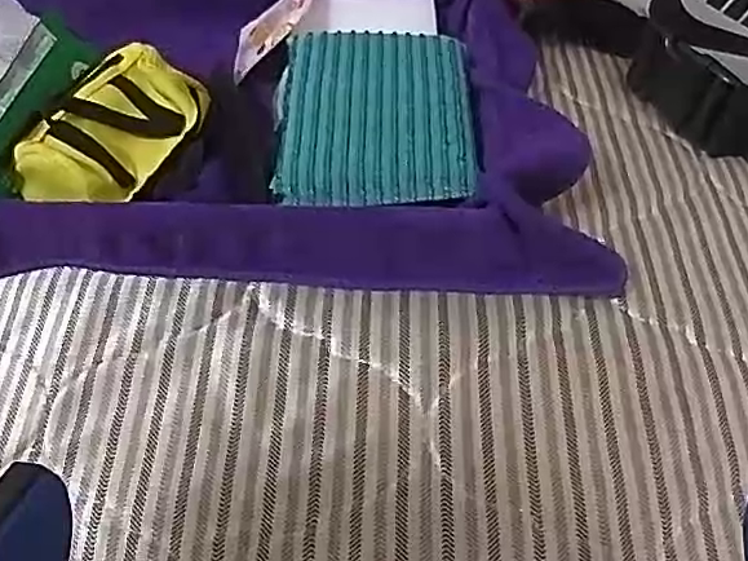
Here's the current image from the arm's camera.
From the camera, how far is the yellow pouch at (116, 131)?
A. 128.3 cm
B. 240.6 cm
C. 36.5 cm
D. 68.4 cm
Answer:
C. 36.5 cm
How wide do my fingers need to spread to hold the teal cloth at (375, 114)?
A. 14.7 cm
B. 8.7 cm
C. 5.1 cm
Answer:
B. 8.7 cm
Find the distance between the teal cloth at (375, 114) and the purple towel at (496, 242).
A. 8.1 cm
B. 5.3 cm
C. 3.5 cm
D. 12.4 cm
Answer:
A. 8.1 cm
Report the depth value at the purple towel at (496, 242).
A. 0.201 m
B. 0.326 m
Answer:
B. 0.326 m
